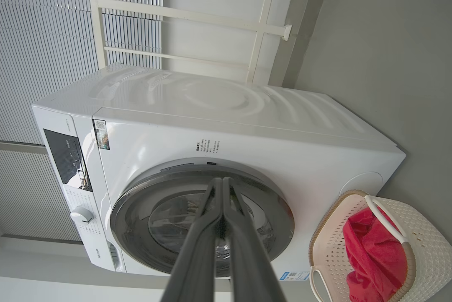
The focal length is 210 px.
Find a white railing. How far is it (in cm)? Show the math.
Pixel: (260, 26)
Endpoints: (94, 41), (261, 41)
Size in the image = 261 - 94 = 167 px
Real size ≈ 83.9 cm
Depth = focal length × real size / size in the image = 210 × 83.9 / 167 = 105.5 cm
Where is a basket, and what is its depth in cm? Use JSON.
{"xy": [431, 255], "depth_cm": 30.6}
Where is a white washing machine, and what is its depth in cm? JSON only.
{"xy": [150, 130], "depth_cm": 40.3}
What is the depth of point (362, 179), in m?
0.47
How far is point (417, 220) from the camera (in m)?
0.36
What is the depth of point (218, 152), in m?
0.43
